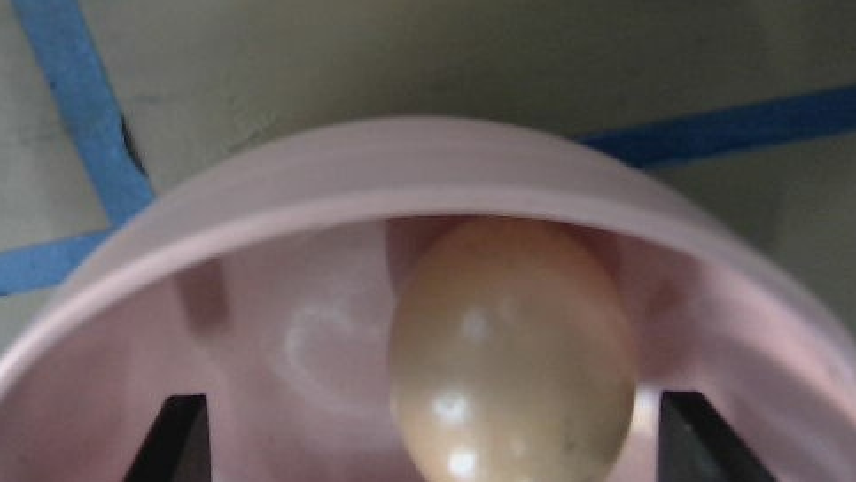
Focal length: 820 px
Query: Operator check: the egg left or right of TCP?
Result: right
